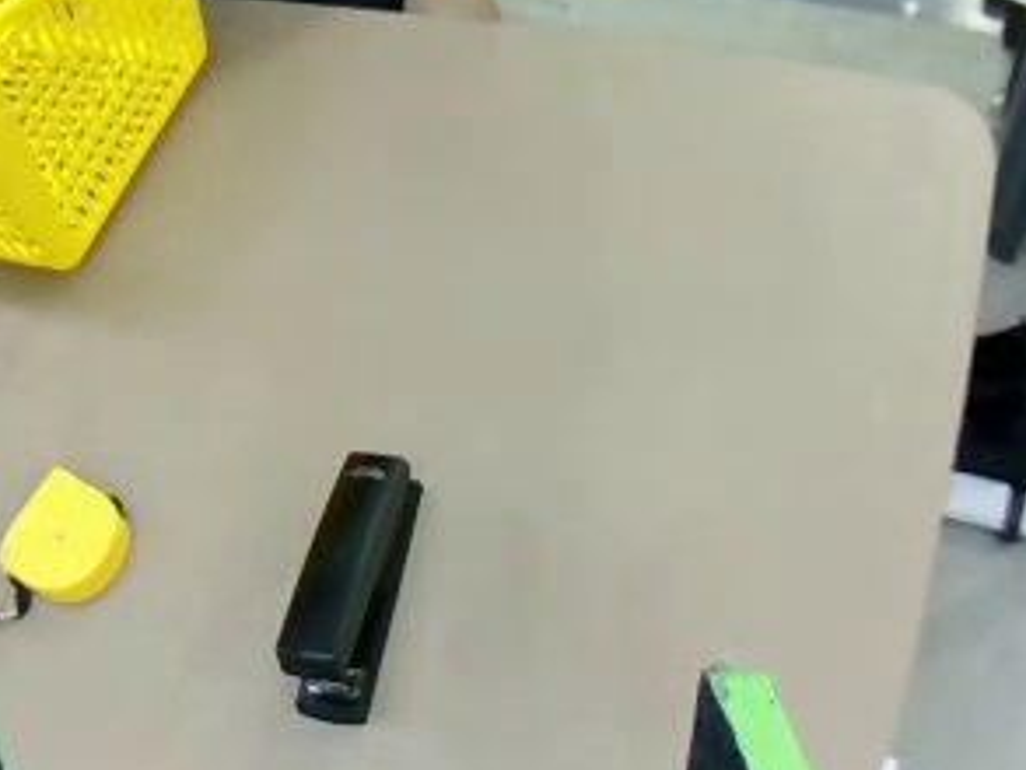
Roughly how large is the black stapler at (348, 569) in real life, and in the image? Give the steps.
Real size ~ 11.8 cm
Edge pixels: (314, 715), (376, 456)
Size in the image = sqrt((376 - 314)**2 + (715 - 456)**2) = 266 px
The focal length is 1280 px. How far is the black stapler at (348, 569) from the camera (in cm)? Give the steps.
Distance from the camera = focal length * real size / size in the image = 1280 * 11.8 / 266 = 56.8 cm
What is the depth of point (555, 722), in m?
0.52
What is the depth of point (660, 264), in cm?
63.7
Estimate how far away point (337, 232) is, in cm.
70.4
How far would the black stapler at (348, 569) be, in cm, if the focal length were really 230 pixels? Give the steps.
Distance from the camera = focal length * real size / size in the image = 230 * 11.8 / 266 = 10.2 cm
